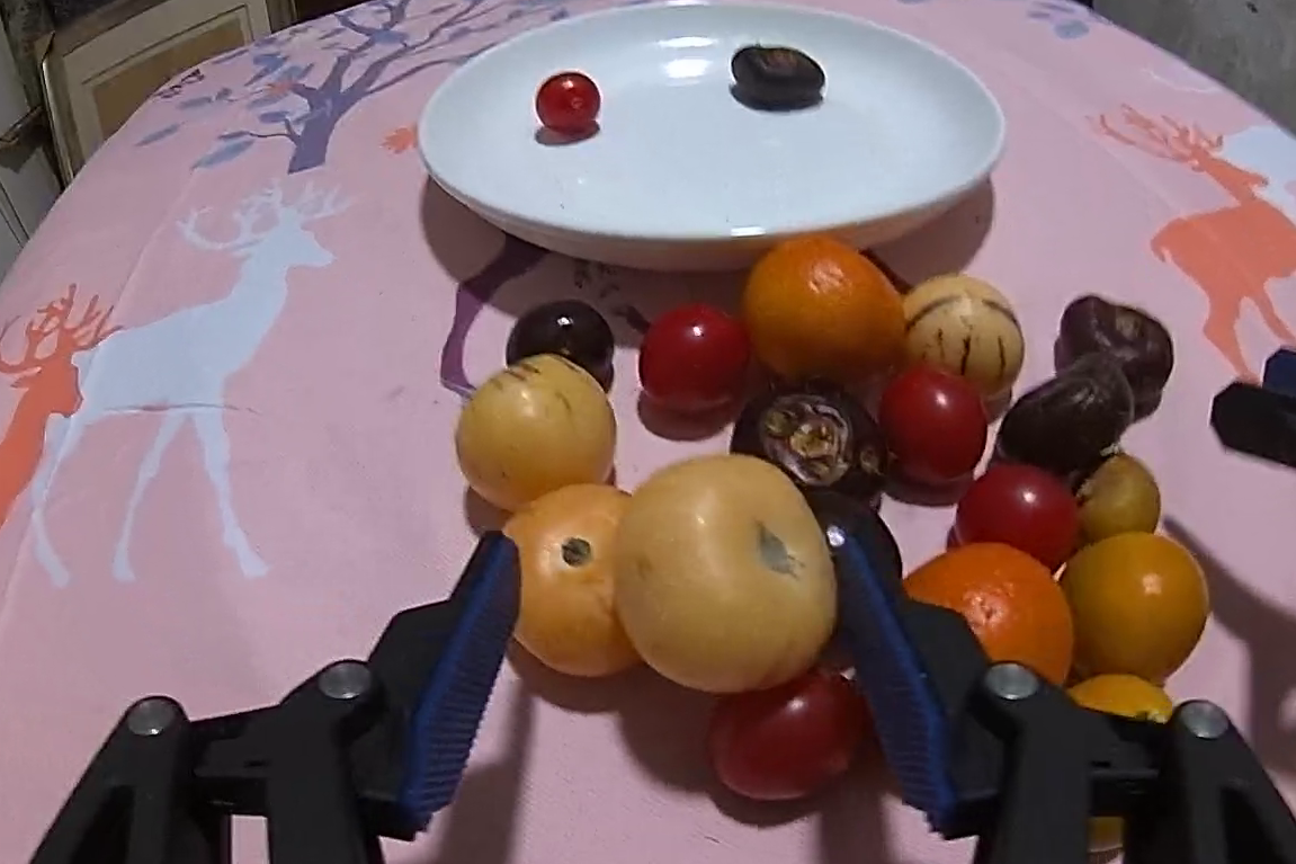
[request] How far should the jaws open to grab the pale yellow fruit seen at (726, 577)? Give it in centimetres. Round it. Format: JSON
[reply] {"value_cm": 4}
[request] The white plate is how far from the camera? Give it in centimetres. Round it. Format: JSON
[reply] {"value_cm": 28}
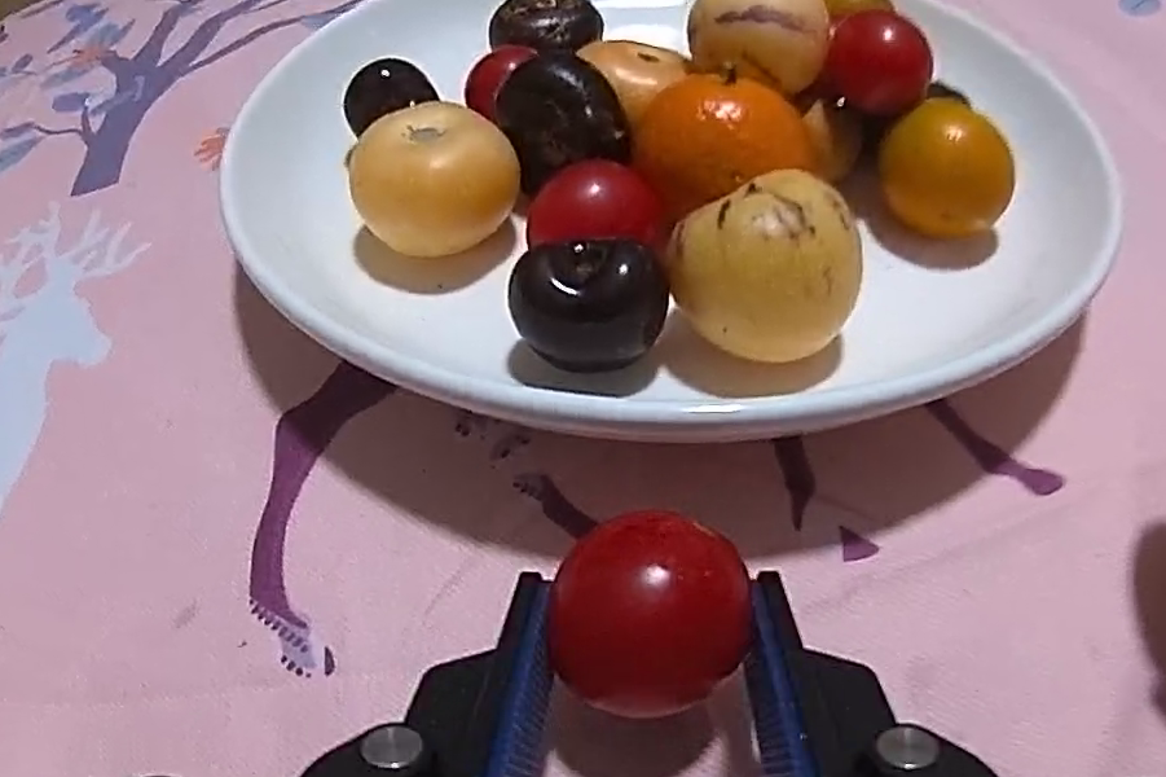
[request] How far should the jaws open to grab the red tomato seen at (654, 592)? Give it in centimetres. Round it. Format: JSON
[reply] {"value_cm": 3}
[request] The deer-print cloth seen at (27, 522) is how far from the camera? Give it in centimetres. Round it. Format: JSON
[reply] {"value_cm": 15}
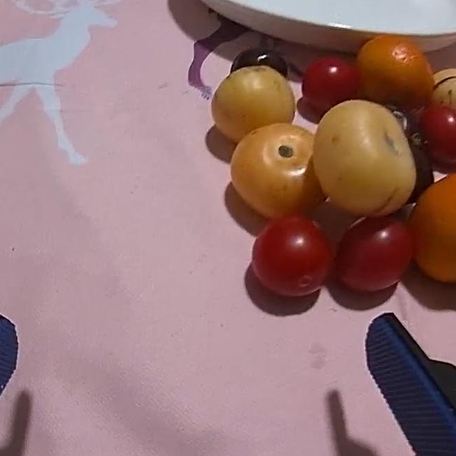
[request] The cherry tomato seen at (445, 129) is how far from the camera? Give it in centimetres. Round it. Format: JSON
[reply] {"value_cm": 19}
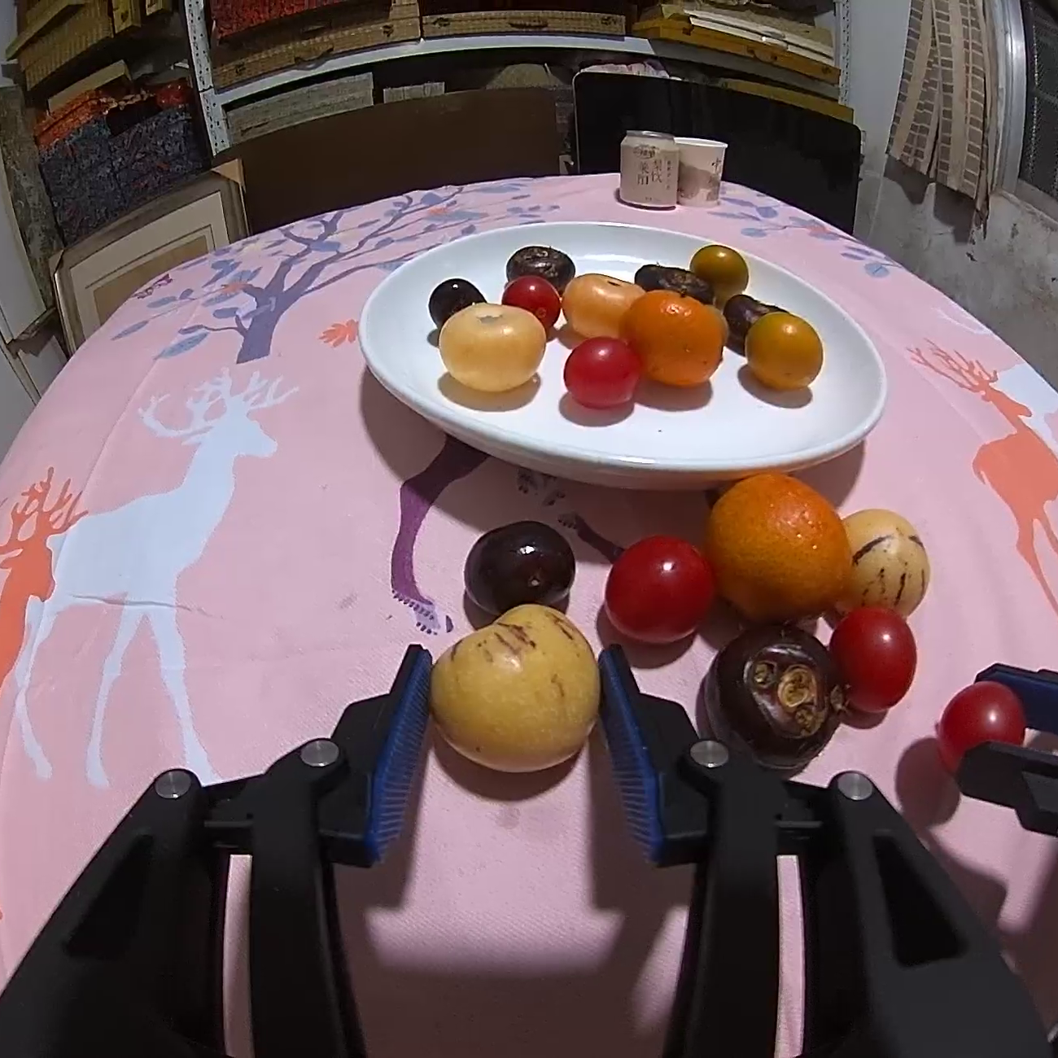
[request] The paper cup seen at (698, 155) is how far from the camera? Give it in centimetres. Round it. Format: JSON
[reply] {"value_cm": 41}
